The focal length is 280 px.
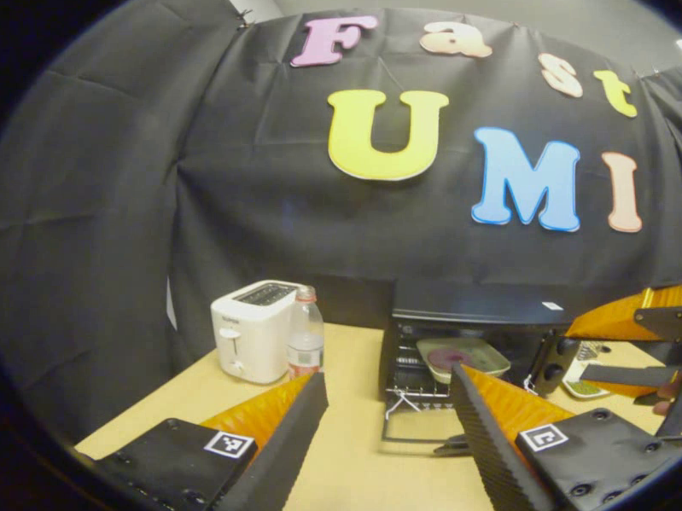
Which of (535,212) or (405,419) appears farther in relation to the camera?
(535,212)

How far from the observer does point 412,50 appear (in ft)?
2.168

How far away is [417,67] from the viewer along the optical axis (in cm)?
66.4

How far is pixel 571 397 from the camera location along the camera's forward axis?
0.329m

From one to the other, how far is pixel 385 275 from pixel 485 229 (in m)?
0.314

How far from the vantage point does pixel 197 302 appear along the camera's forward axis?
2.795ft

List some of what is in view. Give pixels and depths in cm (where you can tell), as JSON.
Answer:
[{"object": "black electric oven", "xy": [468, 313], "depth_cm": 38.7}, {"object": "white toaster", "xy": [254, 340], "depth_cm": 44.0}, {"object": "clear bottle", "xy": [306, 340]}, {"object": "round purple food", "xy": [462, 356], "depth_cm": 45.3}]

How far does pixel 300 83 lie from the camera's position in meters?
0.742

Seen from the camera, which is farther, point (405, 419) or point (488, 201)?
point (488, 201)

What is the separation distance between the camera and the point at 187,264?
2.721 feet

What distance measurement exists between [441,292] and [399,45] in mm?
940

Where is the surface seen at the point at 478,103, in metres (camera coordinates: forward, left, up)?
(0.638, -0.404, 0.536)

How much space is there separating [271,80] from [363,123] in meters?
0.418

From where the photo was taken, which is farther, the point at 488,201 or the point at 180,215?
the point at 180,215

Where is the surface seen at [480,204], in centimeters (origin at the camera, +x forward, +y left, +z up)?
(66.1, -37.8, 16.0)

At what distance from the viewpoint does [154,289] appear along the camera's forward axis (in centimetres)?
71.2

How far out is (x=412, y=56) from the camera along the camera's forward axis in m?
0.663

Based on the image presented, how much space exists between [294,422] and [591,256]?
0.937m
